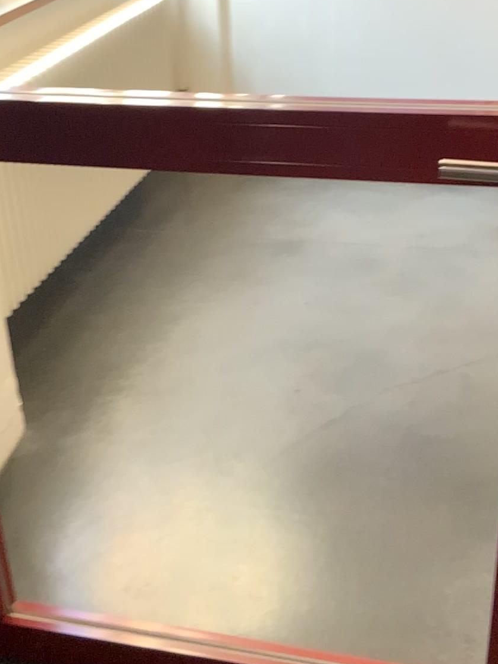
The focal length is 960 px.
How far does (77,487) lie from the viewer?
7.50 feet

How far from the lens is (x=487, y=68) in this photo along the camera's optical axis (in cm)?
362

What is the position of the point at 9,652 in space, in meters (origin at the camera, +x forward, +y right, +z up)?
(1.83, -0.45, -0.60)

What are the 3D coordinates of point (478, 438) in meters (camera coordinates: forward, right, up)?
(2.39, 0.57, -0.26)

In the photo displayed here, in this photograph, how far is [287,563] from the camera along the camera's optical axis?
6.72ft

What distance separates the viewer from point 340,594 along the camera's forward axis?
6.43 ft

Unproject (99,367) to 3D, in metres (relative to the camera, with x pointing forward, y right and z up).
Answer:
(2.76, -0.43, -0.10)

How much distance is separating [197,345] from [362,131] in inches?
67.9

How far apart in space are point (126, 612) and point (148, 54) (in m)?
2.36

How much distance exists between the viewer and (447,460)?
7.63 feet

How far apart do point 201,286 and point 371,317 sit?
58 centimetres

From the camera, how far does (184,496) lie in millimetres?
2252

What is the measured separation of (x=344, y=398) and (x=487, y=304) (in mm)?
663

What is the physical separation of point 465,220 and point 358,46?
2.86 feet

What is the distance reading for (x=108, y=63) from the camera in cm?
334

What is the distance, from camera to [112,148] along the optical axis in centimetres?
126

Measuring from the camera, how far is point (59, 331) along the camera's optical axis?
2.94m
